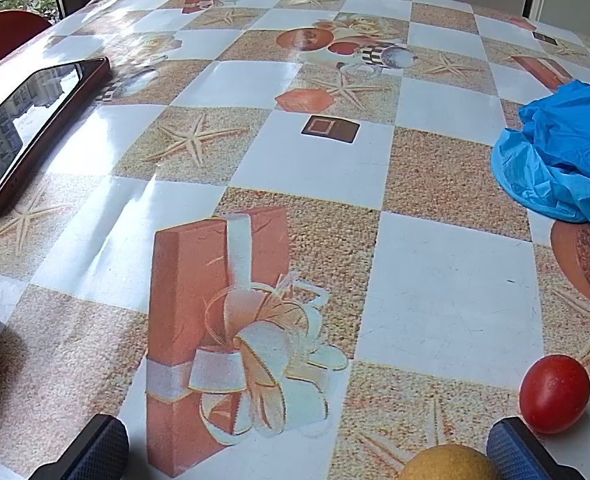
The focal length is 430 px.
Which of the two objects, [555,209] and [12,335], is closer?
[12,335]

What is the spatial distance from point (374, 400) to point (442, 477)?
0.114 feet

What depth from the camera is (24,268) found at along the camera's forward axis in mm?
153

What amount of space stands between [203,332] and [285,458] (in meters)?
0.05

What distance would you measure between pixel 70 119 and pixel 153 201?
11.6 cm

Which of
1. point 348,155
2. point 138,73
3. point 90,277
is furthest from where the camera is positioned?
point 138,73

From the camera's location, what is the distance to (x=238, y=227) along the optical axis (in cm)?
16.3

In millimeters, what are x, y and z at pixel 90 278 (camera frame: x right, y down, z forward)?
(-77, 13, 148)

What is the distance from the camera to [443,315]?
0.13 m

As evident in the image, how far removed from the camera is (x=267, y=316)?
0.14 metres

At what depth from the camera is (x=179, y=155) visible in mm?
198

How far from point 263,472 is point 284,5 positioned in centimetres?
38.9

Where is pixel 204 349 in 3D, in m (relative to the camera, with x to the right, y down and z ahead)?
(-0.028, 0.033, 0.127)

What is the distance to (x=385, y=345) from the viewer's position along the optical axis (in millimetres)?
128

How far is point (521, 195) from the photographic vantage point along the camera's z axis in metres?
0.17

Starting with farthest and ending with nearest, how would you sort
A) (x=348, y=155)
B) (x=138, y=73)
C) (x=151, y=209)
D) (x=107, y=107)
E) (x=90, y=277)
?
(x=138, y=73) > (x=107, y=107) > (x=348, y=155) > (x=151, y=209) > (x=90, y=277)

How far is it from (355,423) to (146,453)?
60 millimetres

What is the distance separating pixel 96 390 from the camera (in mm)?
117

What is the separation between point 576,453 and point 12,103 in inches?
14.12

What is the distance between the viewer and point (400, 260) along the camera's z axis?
151mm

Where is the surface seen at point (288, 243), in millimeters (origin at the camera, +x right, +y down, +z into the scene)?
(-3, 1, 157)

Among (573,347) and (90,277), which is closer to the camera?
(573,347)
